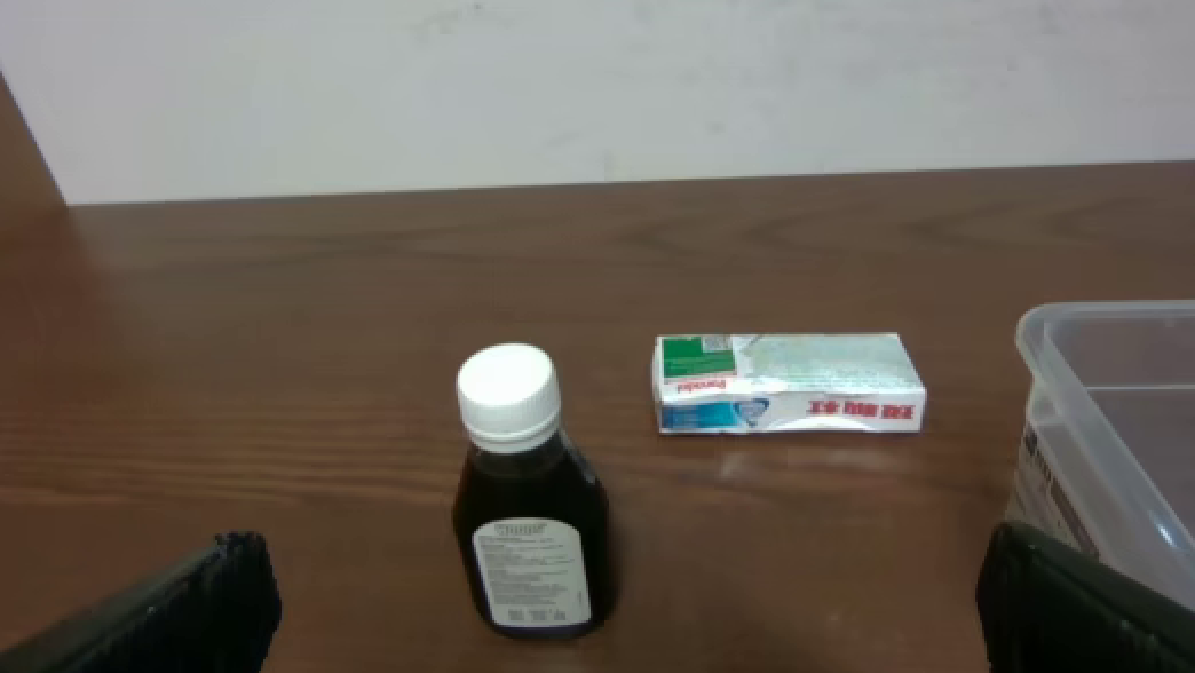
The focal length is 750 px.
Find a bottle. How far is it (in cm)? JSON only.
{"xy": [529, 509], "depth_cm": 23.2}
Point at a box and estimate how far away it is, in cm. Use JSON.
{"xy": [738, 383], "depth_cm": 33.5}
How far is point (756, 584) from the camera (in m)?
0.281
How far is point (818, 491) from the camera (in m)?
0.318
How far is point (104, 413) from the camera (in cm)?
40.2
